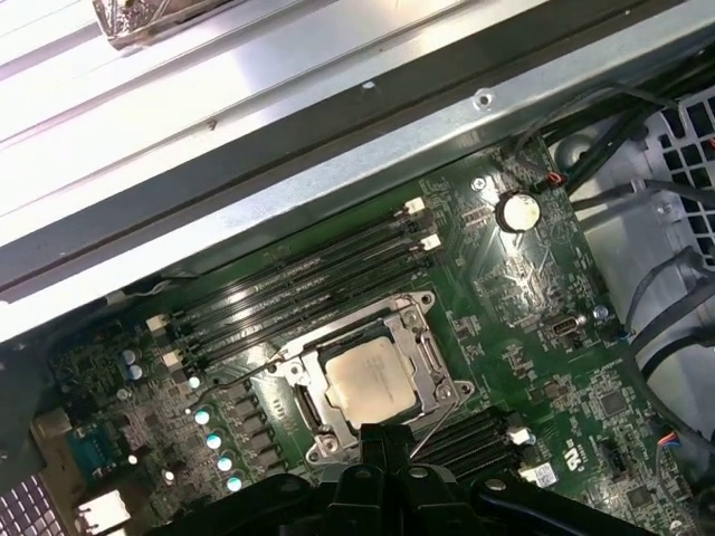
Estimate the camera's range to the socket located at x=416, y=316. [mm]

245

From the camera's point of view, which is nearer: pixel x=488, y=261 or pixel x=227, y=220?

pixel x=227, y=220

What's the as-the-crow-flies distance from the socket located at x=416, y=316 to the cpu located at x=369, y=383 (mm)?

45

